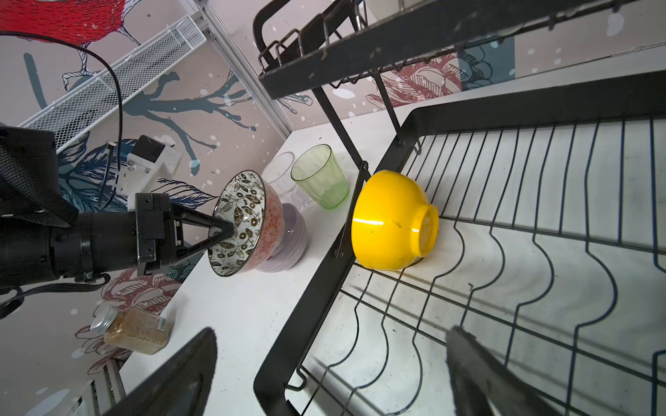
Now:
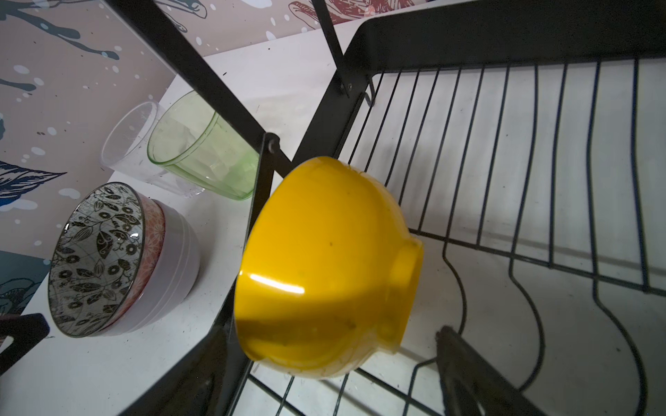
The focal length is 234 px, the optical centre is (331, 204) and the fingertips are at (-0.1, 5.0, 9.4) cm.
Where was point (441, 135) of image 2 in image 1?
[457, 169]
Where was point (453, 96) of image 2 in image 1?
[467, 147]
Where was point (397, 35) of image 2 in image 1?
[434, 115]
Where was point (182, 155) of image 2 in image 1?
[310, 177]
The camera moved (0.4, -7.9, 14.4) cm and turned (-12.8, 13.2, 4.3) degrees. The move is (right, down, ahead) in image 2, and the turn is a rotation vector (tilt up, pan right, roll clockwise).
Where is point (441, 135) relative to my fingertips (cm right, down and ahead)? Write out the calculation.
Same point in image 1: (457, 169)
Lens distortion: small
Without the rotation = (457, 169) rotated by (12.8, -13.2, -4.3) degrees = (395, 111)
Parallax in x = 395 − 441 = -46 px
Pixels from centre = 395 − 331 = 64 px
Depth = (focal length × move right − pixels from centre × move ahead) ÷ parallax = (234 × 0.4 − 64 × 14.4) ÷ (-46) = (93.6 − 921.6) ÷ (-46) = -828 ÷ (-46) = 18.0 cm
Right of the camera ≈ 8.4 cm
Down from the camera ≈ -5.0 cm
Offset = (right, down, depth) − fingertips = (8.4, -5.0, 18.0) − (-0.1, 5.0, 9.4) = (8.5, -10.0, 8.6) cm
Between the fingers? no
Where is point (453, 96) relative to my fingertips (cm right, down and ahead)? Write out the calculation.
Same point in image 1: (467, 147)
Lens distortion: small
Without the rotation = (467, 147) rotated by (12.8, -13.2, -4.3) degrees = (404, 88)
Parallax in x = 404 − 453 = -49 px
Pixels from centre = 404 − 331 = 73 px
Depth = (focal length × move right − pixels from centre × move ahead) ÷ parallax = (234 × 0.4 − 73 × 14.4) ÷ (-49) = (93.6 − 1051.2) ÷ (-49) = -957.6 ÷ (-49) = 19.5 cm
Right of the camera ≈ 10.1 cm
Down from the camera ≈ -8.4 cm
Offset = (right, down, depth) − fingertips = (10.1, -8.4, 19.5) − (-0.1, 5.0, 9.4) = (10.2, -13.4, 10.1) cm
Between the fingers? no
